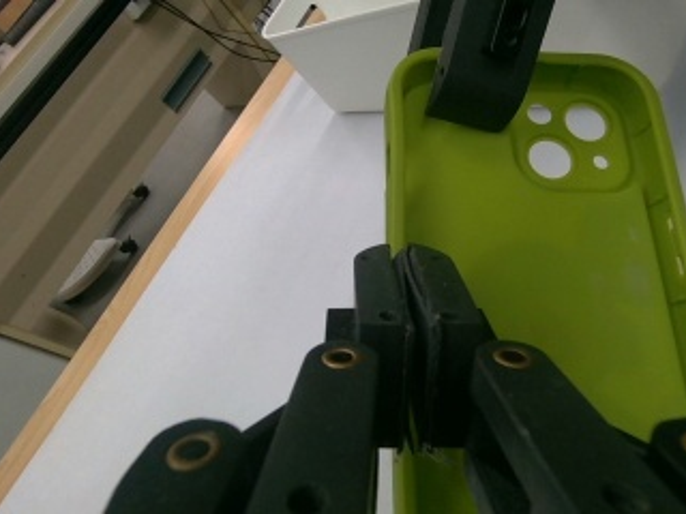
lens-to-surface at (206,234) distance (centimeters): 44.8
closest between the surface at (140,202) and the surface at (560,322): surface at (560,322)
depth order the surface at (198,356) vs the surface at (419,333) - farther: surface at (198,356)
